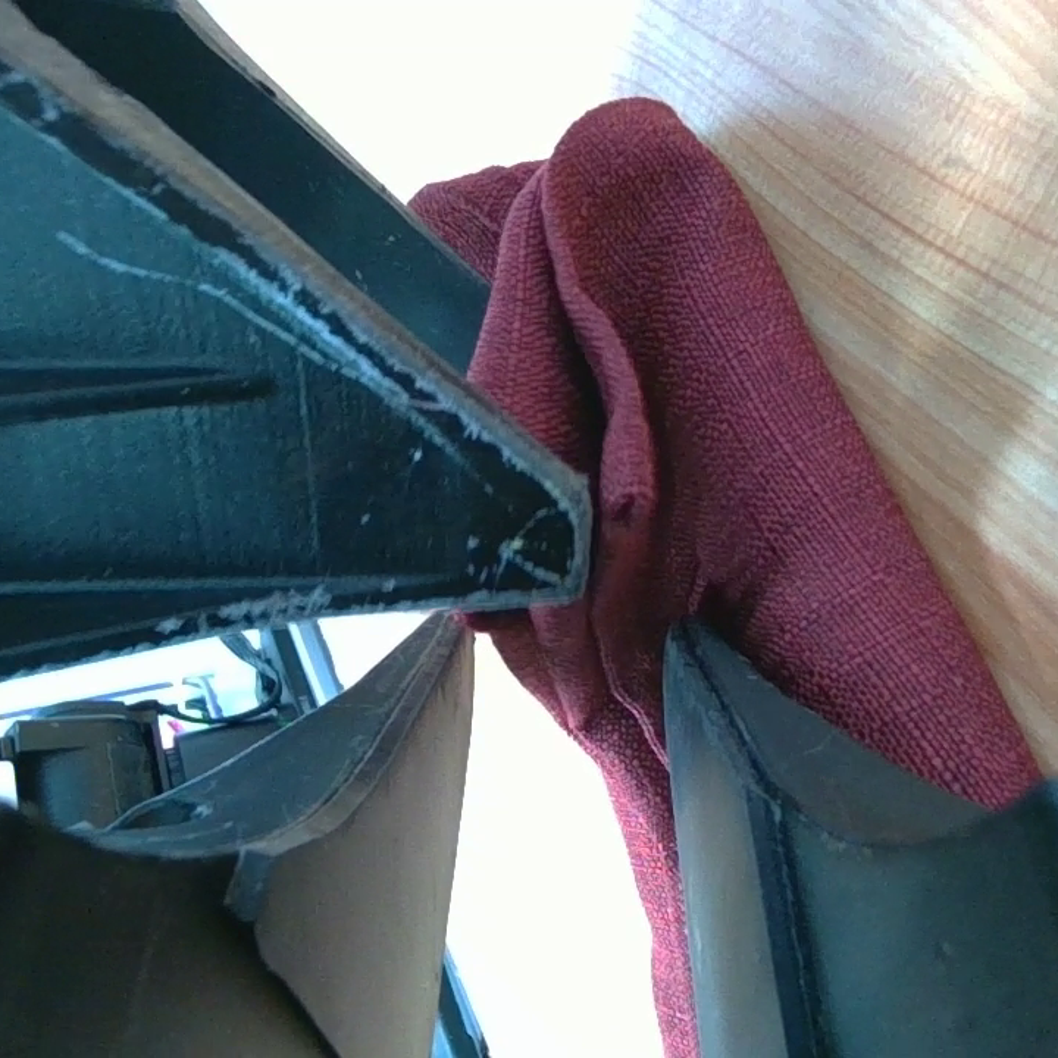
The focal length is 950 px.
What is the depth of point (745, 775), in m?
0.083
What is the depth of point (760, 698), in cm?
10.4
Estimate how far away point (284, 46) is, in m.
0.384
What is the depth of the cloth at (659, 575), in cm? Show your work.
Real size ≈ 5.9 cm
Opposite edges: (499, 650), (879, 474)
Size in pixels = √((879 − 499)² + (650 − 474)²) = 419 px
Depth = focal length × real size / size in pixels = 950 × 5.9 / 419 = 13.4 cm
